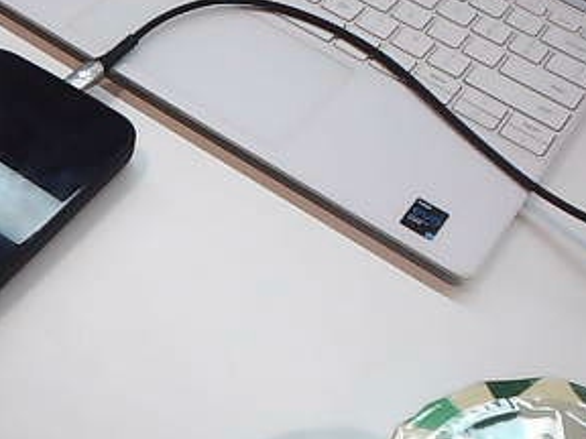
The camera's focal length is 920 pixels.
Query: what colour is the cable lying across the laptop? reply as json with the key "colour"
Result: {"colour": "black"}
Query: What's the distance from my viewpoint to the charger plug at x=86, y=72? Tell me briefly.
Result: Somewhere near 14.9 inches.
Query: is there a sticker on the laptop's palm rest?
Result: yes, there's a small square sticker near the corner.
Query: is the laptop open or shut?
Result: open
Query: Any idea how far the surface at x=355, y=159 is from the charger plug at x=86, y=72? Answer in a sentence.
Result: The distance is about 4.6 inches.
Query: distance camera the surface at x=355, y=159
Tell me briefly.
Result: Roughly 15.2 inches.
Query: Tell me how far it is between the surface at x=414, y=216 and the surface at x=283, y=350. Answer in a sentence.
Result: It comes to 3.2 inches.
